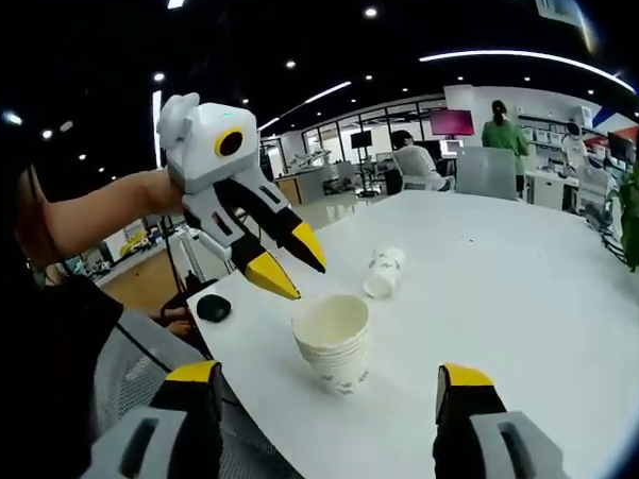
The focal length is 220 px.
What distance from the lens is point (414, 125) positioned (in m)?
4.566

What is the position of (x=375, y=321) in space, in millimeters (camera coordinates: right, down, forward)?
(87, 126, 322)

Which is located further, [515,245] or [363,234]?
[363,234]

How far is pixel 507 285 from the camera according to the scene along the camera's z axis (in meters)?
0.302

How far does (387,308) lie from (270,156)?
18.019ft

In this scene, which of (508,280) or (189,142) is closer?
(189,142)

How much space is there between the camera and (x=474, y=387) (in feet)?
0.200

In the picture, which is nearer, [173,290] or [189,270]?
[173,290]

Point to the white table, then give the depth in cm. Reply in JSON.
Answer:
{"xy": [518, 294], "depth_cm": 27.0}

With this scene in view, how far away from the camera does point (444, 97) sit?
3.765 meters

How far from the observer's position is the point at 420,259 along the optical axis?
1.520 ft

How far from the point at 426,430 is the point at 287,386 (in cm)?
17.8

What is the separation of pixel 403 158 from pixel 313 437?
2.307m

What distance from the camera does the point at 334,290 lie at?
0.428 meters

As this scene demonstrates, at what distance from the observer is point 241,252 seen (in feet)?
0.553

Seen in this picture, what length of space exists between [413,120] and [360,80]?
1863 mm

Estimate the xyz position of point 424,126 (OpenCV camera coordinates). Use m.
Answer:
(2.458, -2.758, 4.440)

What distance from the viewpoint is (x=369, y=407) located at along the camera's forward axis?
190 mm
